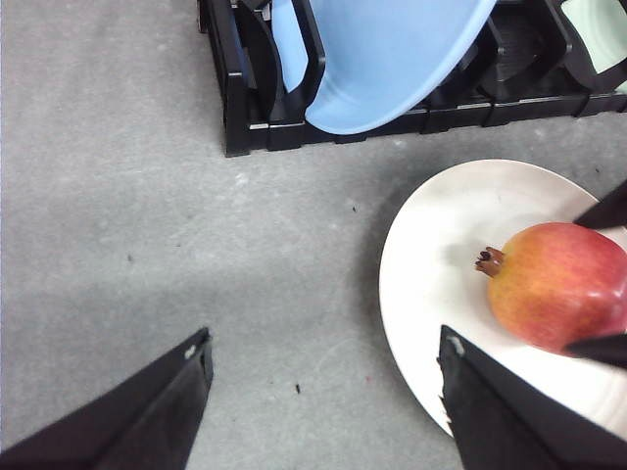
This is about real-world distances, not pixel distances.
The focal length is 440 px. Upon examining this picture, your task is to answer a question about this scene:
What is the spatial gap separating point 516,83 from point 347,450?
0.299 metres

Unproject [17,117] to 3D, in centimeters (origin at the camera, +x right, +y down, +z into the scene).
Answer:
(-20.0, -7.6, 28.8)

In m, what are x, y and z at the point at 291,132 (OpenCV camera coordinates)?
(-0.024, -0.070, 0.307)

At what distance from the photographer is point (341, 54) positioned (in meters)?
0.311

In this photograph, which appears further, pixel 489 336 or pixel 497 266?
pixel 489 336

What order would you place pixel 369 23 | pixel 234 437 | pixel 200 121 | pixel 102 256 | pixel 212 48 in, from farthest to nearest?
pixel 212 48, pixel 200 121, pixel 369 23, pixel 102 256, pixel 234 437

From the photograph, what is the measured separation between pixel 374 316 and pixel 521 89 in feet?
0.719

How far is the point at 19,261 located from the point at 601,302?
1.041ft

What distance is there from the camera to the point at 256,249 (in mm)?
290

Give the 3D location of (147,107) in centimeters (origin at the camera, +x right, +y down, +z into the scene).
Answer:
(-12.4, -8.9, 31.1)

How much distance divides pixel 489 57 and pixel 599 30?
0.168m

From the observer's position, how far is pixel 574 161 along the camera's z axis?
0.375 m

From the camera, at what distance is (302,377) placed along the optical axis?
0.874ft

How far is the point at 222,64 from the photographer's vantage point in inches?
9.77

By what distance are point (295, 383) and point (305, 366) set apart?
0.011 metres

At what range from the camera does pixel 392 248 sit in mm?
285

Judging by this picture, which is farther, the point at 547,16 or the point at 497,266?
the point at 547,16

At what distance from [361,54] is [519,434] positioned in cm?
26.8

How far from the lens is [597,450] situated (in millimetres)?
72

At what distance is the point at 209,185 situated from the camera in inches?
11.78

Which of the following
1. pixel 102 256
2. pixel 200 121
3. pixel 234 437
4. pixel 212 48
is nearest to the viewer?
pixel 234 437

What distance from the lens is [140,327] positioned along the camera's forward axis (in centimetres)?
25.7

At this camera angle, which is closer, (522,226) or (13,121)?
(13,121)
